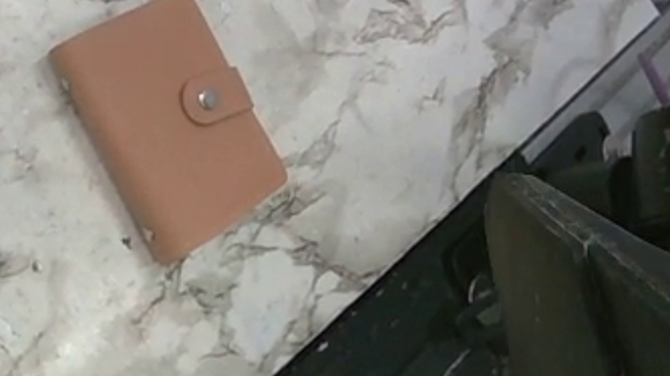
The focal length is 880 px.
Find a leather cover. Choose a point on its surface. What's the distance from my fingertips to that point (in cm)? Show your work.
Where the fingertips would meet: pixel (233, 194), depth ≈ 14.9 cm
Leather cover: pixel (157, 89), depth ≈ 38.4 cm
Forward = object depth - fingertip depth = 38.4 - 14.9 = 23.5 cm
Right of the fingertips ≈ -4.5 cm
Down from the fingertips ≈ -1.7 cm
Straight-line distance = sqrt(forward^2 + right^2 + down^2) = sqrt(23.5^2 + (-4.5)^2 + (-1.7)^2) = 24.0 cm
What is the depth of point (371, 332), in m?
0.450
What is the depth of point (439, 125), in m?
0.520
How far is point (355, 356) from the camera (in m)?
0.440
